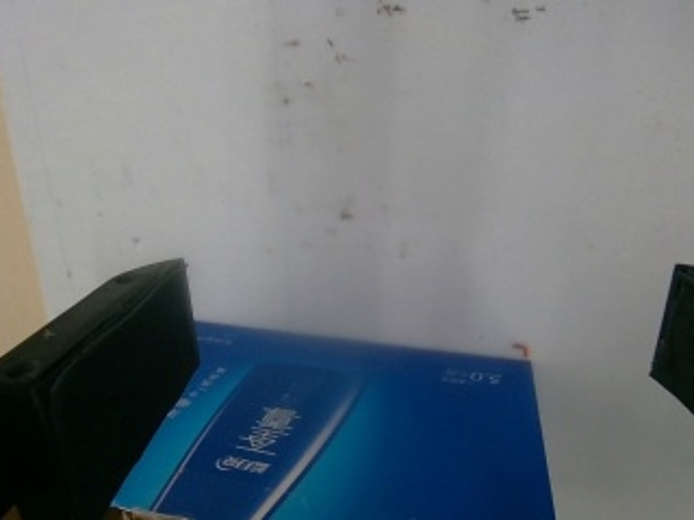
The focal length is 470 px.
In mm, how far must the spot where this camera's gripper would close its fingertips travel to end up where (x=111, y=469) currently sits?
70

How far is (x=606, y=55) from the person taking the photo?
0.229 m

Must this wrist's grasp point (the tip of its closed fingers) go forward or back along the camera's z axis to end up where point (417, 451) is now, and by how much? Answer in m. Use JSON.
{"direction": "forward", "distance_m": 0.092}

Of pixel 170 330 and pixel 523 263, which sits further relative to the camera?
pixel 523 263

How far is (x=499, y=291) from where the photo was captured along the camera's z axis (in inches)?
10.89

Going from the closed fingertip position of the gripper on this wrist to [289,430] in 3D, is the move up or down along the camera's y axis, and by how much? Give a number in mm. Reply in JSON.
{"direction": "down", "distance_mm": 72}

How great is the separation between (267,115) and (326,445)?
0.190 m

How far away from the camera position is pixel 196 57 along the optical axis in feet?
0.948

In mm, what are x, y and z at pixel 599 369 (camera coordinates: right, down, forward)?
(152, 66, 273)

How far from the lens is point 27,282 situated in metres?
0.396

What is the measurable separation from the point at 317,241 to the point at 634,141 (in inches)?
7.38

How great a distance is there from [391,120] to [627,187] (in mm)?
134

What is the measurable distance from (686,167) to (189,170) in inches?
11.40

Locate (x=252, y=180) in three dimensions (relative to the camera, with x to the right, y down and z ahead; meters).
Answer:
(-0.059, -0.050, 0.301)

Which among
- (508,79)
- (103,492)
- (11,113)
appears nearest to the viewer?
(103,492)

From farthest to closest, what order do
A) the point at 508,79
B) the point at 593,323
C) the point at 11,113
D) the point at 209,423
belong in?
the point at 11,113, the point at 593,323, the point at 508,79, the point at 209,423

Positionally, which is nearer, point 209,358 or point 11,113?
point 209,358

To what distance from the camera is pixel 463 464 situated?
195 mm

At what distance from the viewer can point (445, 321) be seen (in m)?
0.291

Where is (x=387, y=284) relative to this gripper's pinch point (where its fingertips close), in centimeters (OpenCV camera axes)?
(0.8, 0.9, 18.3)

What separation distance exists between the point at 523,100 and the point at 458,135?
0.126 ft

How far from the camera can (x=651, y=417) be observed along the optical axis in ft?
0.893

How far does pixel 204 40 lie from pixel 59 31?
0.103m

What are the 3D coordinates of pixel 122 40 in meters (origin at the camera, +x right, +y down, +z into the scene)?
(-0.139, -0.137, 0.299)

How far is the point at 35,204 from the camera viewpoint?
0.355 metres

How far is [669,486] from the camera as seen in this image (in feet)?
0.922

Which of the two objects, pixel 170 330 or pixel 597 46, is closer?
pixel 170 330
